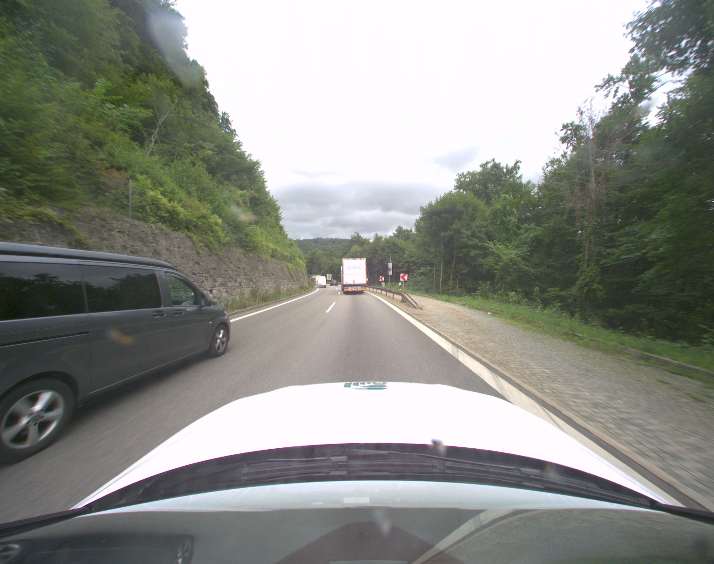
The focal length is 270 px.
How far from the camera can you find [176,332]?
434 centimetres

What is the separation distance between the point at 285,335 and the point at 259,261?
1619 centimetres

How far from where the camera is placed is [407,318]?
10672 millimetres

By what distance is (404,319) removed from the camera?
34.3 feet

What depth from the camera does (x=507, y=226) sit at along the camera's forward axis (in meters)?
28.3

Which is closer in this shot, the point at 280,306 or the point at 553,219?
the point at 280,306

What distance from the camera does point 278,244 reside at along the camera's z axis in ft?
98.1

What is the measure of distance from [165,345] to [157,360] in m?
0.31

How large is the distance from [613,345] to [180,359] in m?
9.94

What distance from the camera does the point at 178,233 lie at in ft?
39.7

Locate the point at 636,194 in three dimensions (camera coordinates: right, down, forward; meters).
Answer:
(11.30, -3.51, 10.99)

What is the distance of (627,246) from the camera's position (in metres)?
10.4

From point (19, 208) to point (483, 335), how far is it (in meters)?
12.2

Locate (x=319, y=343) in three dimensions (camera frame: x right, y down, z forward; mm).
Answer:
(-1062, 1556, 6633)

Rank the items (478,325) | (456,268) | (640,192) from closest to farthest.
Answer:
(478,325) < (640,192) < (456,268)

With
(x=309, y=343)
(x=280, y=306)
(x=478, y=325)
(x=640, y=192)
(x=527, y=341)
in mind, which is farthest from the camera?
(x=280, y=306)

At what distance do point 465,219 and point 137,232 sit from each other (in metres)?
28.9

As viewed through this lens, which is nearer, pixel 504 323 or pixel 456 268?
pixel 504 323

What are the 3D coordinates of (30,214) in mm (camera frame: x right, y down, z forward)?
(-7974, -1576, 6432)

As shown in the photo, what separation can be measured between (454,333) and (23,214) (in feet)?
36.8

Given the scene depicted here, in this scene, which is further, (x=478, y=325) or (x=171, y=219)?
(x=171, y=219)

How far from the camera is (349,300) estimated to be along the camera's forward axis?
20929mm

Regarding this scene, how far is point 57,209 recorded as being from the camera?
7166 millimetres
